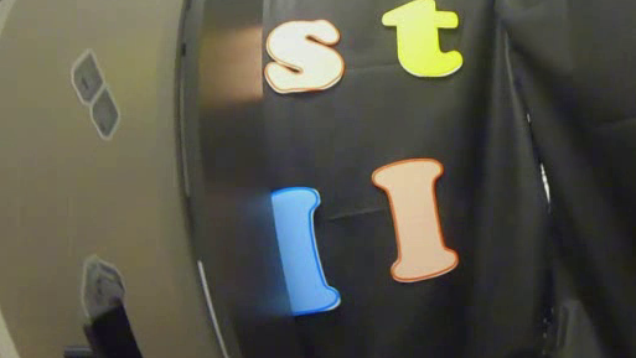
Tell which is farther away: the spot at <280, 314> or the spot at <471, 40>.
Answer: The spot at <471, 40> sits farther back.
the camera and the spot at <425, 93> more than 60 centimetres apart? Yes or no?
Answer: Yes.
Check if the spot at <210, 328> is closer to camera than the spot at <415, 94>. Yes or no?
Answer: Yes.
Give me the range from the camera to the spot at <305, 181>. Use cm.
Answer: Depth: 88.6 centimetres.
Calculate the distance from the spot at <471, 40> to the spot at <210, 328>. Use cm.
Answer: I'd say 97.1 centimetres.
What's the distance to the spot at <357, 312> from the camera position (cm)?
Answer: The camera is 85.0 centimetres from the spot at <357, 312>.
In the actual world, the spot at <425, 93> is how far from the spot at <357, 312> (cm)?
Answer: Roughly 60.5 centimetres in a straight line.
